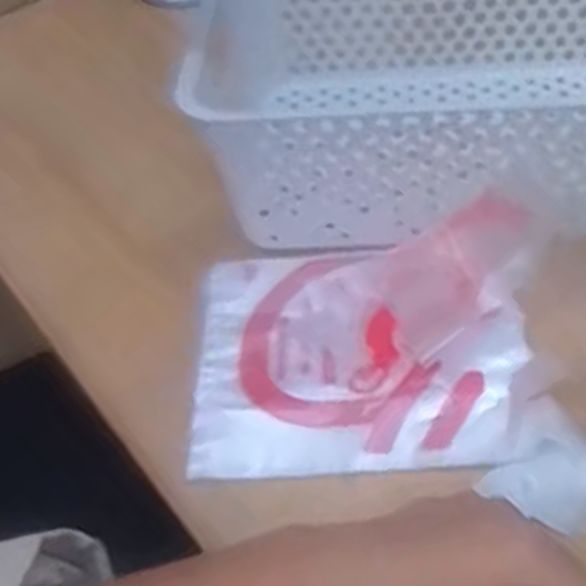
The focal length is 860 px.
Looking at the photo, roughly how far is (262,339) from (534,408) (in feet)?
0.516

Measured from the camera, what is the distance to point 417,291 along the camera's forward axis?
46.6 cm

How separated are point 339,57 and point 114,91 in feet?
0.605

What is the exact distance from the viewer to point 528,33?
61.0 centimetres

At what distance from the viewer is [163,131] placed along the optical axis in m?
0.638

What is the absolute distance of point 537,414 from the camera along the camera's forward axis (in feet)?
1.419

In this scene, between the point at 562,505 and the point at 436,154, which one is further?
the point at 436,154

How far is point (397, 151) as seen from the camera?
23.69 inches

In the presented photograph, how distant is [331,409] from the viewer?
1.514ft

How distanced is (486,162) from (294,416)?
9.15 inches

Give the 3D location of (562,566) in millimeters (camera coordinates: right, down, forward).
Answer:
(106, 107, 337)

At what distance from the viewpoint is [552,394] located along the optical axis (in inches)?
17.21

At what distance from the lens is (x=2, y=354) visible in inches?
35.07

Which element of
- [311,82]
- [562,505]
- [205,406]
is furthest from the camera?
[311,82]

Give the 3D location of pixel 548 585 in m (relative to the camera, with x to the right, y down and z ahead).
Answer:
(0.099, 0.113, 0.333)

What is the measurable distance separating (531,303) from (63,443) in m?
0.573

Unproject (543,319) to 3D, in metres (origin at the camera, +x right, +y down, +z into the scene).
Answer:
(0.145, 0.015, 0.490)

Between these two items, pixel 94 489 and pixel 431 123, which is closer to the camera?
pixel 431 123

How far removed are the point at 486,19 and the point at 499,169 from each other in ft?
0.394

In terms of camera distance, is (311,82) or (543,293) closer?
(543,293)

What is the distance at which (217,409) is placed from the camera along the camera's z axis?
46.8 centimetres

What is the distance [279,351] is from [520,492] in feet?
0.502

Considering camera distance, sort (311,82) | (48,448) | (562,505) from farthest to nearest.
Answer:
1. (48,448)
2. (311,82)
3. (562,505)
